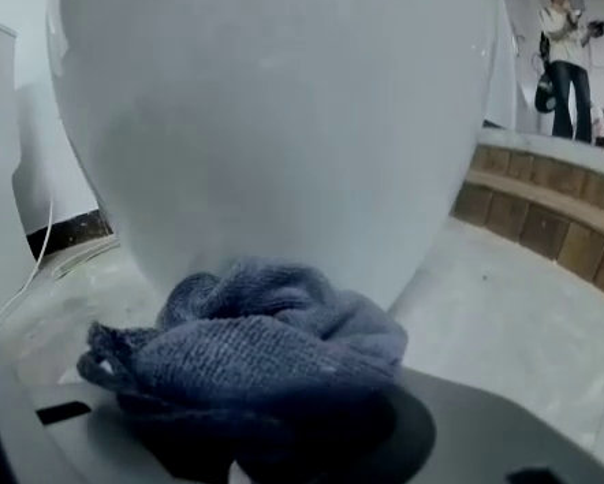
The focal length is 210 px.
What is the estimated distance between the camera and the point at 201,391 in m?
0.070

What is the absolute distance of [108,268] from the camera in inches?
13.48

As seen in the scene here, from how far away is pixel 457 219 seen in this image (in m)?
0.454

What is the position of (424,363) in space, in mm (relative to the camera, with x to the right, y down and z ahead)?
(111, 107, 154)

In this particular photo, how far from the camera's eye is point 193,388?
0.229ft

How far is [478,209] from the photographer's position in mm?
397

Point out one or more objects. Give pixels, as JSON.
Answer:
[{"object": "person", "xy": [565, 36]}, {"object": "bunched blue cloth", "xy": [250, 345]}]

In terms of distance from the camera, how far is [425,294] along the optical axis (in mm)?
232

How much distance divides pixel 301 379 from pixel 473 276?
302mm

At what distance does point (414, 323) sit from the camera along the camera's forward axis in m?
0.196

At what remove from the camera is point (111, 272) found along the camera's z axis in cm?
33.1

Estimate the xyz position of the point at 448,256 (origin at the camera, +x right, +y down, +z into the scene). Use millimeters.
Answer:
(246, 22, 305)
